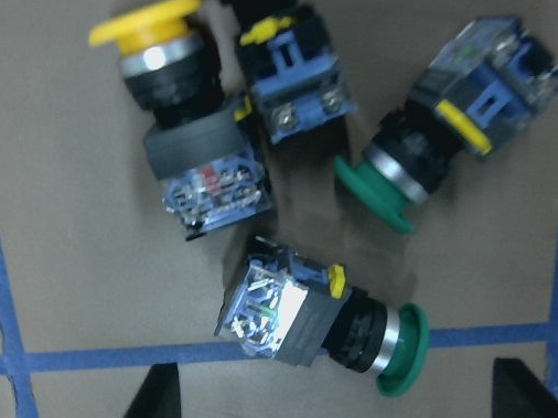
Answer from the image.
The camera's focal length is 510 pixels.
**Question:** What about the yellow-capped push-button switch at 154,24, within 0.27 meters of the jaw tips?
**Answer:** yes

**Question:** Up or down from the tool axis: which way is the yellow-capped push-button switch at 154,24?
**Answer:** up

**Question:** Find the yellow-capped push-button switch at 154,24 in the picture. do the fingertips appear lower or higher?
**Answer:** lower

